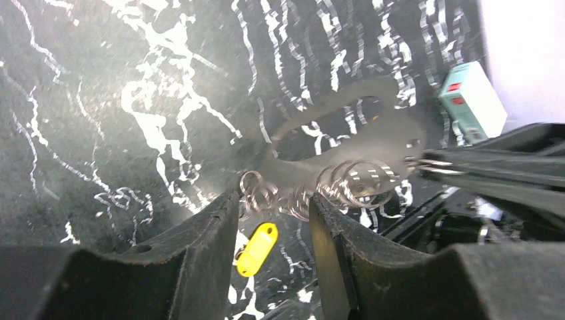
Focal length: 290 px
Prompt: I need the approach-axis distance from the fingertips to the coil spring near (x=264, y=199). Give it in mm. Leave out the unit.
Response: 53

